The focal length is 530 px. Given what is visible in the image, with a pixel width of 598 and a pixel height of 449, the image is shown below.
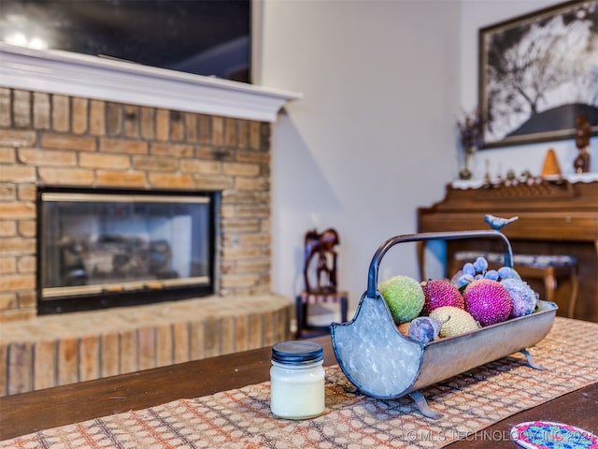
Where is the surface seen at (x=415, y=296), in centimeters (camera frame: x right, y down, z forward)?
(19, 12, 89)

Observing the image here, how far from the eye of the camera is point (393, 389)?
32.4 inches

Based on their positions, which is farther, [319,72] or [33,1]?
[319,72]

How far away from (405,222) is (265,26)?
5.26ft

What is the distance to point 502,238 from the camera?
1230 millimetres

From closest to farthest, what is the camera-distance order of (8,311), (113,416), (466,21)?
(113,416) → (8,311) → (466,21)

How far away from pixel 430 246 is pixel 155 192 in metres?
2.09

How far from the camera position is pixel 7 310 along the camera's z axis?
7.43 feet

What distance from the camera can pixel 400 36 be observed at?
3.66m

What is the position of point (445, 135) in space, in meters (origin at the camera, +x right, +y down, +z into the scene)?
(1.09, -0.66, 3.97)

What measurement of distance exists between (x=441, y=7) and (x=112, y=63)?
2.61 meters

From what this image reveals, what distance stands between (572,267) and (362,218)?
4.12 ft

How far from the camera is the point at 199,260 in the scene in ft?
9.48

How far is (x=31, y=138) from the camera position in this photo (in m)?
2.29

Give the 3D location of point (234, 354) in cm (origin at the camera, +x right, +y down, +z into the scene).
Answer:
(-14, 29, 118)

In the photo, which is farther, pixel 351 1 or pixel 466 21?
pixel 466 21

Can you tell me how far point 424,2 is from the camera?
3.81 meters

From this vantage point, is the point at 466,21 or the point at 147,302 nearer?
the point at 147,302

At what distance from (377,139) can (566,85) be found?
1.26 m

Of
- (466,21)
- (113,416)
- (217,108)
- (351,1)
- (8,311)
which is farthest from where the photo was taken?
(466,21)

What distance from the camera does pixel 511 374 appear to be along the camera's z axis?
102 centimetres

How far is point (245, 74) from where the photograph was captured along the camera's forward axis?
300 cm

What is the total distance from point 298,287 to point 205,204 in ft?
2.46
